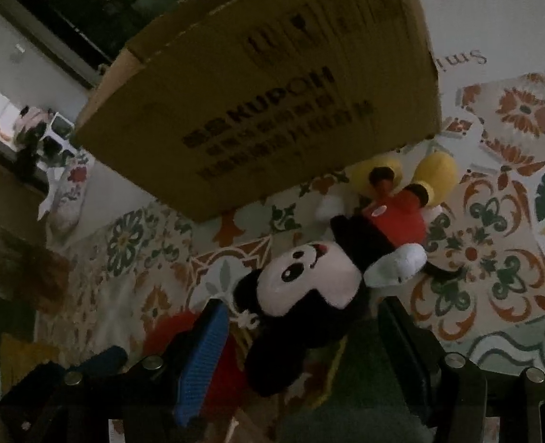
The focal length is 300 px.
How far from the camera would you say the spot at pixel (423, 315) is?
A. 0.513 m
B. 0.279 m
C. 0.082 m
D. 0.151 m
D
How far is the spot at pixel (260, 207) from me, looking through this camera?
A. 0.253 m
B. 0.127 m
A
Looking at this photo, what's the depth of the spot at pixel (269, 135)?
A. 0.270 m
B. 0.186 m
B
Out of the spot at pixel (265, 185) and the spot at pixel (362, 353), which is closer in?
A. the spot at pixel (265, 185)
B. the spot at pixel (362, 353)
B
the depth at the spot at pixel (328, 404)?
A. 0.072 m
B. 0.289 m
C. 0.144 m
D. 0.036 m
C
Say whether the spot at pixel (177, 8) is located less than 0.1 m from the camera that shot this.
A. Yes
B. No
B
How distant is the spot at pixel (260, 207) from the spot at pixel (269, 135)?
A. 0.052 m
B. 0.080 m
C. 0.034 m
B
